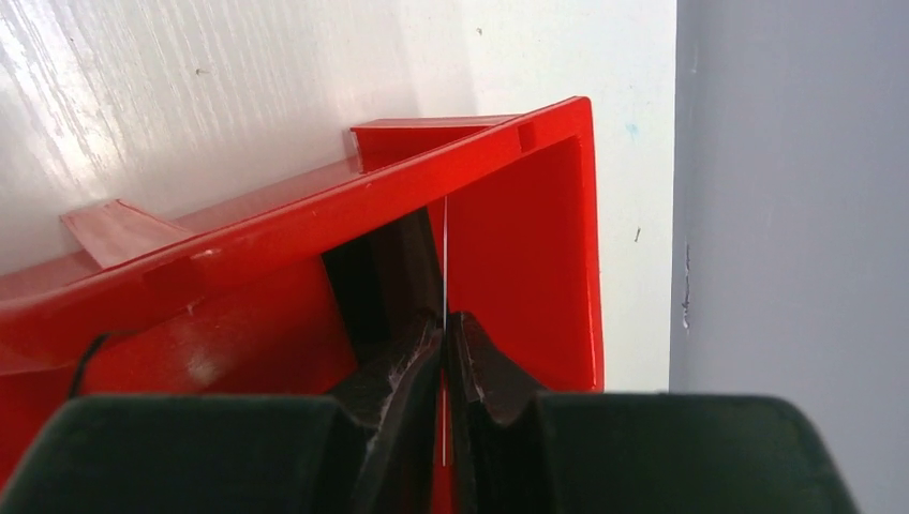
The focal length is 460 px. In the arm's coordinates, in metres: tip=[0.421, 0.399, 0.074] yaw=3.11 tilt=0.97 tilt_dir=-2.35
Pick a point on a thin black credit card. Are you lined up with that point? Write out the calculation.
Thin black credit card: pixel (386, 278)
Going straight down, the gripper lands at: (380, 290)
Gap right in the picture ~ 0.002 m
Gap up in the picture ~ 0.004 m
Picture right, in the arm's axes = (cos(yaw), sin(yaw)) = (cos(3.11), sin(3.11)) = (-1.000, 0.032)
Picture up, in the arm's axes = (-sin(yaw), cos(yaw)) = (-0.032, -1.000)
Move = gap right * picture right + gap up * picture up = 0.002 * (-1.000, 0.032) + 0.004 * (-0.032, -1.000) = (-0.002, -0.004) m
New position = tip + move = (0.421, 0.399) + (-0.002, -0.004) = (0.419, 0.395) m
Distance to move = sqrt((-0.002)**2 + (-0.004)**2) = 0.004 m
Lined up (within 0.02 m)? 0.004 < 0.02, so yes
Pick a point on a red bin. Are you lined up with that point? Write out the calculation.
Red bin: pixel (515, 246)
Going straight down, the gripper lands at: (380, 290)
Gap right in the picture ~ 0.039 m
Gap up in the picture ~ 0.016 m
Picture right, in the arm's axes = (cos(yaw), sin(yaw)) = (cos(3.11), sin(3.11)) = (-1.000, 0.032)
Picture up, in the arm's axes = (-sin(yaw), cos(yaw)) = (-0.032, -1.000)
Move = gap right * picture right + gap up * picture up = 0.039 * (-1.000, 0.032) + 0.016 * (-0.032, -1.000) = (-0.040, -0.015) m
New position = tip + move = (0.421, 0.399) + (-0.040, -0.015) = (0.381, 0.384) m
Distance to move = sqrt((-0.040)**2 + (-0.015)**2) = 0.043 m
Lined up (within 0.02 m)? 0.043 >= 0.02, so no
